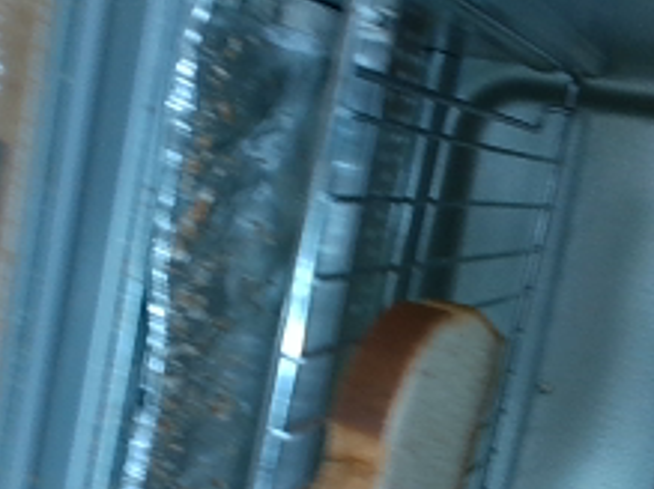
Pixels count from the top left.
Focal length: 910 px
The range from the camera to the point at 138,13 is 0.208 m.
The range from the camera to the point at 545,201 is 0.395 m.
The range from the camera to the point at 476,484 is 0.405 m.
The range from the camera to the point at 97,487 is 0.225 m.
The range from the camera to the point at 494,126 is 0.403 m.
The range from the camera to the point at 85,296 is 0.217 m.
